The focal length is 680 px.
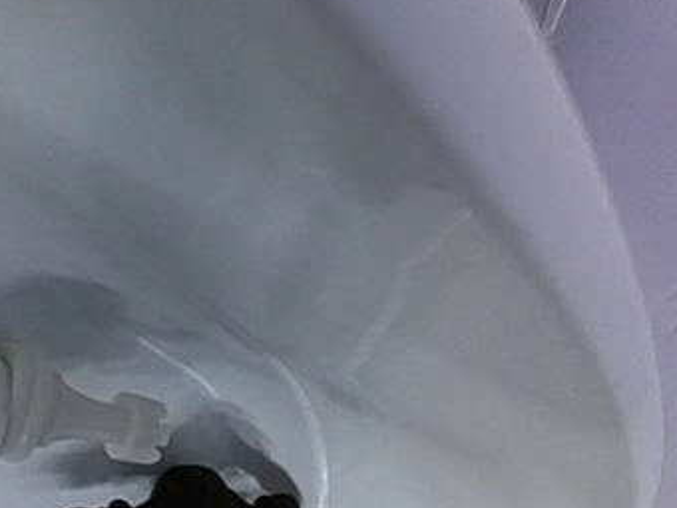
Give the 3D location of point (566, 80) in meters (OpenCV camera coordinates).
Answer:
(0.082, -0.061, 0.226)

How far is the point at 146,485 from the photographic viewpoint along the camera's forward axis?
0.404 feet

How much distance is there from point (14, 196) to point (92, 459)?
5.3 cm

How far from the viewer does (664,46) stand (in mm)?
203

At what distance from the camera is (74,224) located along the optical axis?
0.093 meters

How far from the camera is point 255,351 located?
124 millimetres

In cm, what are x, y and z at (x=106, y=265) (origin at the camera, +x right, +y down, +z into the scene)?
(-3.5, 0.2, 9.8)

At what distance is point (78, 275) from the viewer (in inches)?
3.74

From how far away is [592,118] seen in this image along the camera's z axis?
21.9cm

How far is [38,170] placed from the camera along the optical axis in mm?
86

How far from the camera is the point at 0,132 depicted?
81 mm

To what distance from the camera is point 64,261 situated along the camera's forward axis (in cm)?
9.3

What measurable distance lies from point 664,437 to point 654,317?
3.8cm

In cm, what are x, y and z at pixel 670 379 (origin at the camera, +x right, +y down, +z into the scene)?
(10.4, 3.9, 19.2)
